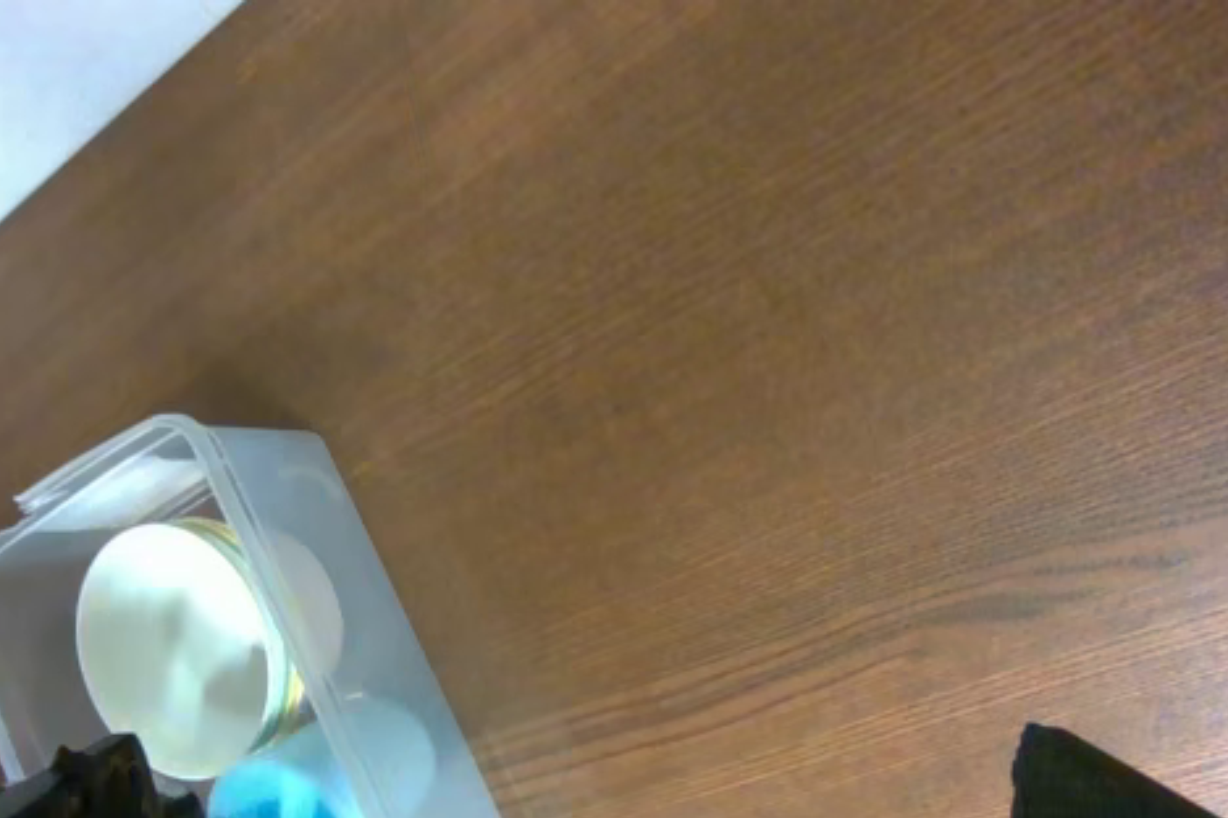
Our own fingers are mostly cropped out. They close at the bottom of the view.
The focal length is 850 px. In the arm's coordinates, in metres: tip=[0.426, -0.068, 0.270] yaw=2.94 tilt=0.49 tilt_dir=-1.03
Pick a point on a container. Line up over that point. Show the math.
Container: at (14, 656)
Going straight down, the gripper lands at: (797, 509)
Gap right in the picture ≈ -0.363 m
Gap up in the picture ≈ -0.082 m
Picture right, in the arm's axes = (cos(yaw), sin(yaw)) = (cos(2.94), sin(2.94)) = (-0.980, 0.200)
Picture up, in the arm's axes = (-sin(yaw), cos(yaw)) = (-0.200, -0.980)
Move = gap right × picture right + gap up × picture up = -0.363 × (-0.980, 0.200) + (-0.082) × (-0.200, -0.980) = (0.372, 0.008) m
Goal = tip + move = (0.426, -0.068) + (0.372, 0.008) = (0.798, -0.060) m
Distance to move = √(0.372² + 0.008²) = 0.372 m
Lined up before moving (within 0.02 m)? 0.372 ≥ 0.02, so no
